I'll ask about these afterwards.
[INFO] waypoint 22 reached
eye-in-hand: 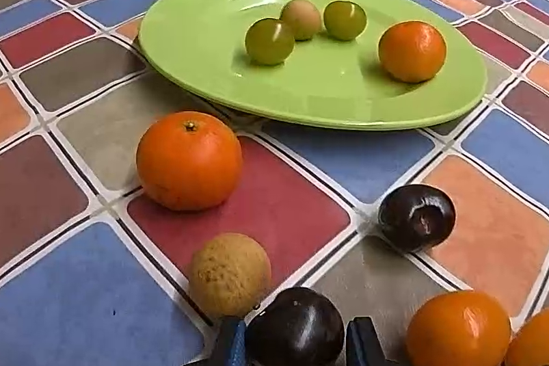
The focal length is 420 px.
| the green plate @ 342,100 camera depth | 200 mm |
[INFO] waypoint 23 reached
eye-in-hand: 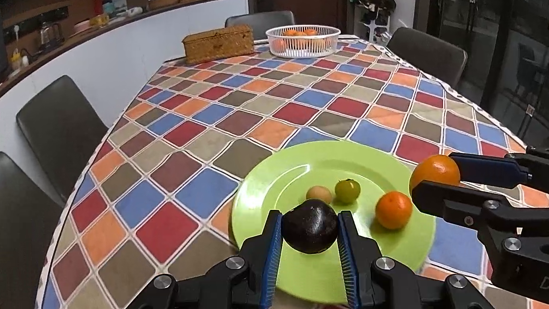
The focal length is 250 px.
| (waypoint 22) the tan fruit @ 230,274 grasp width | 27 mm |
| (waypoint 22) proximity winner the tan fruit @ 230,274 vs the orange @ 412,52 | The tan fruit |
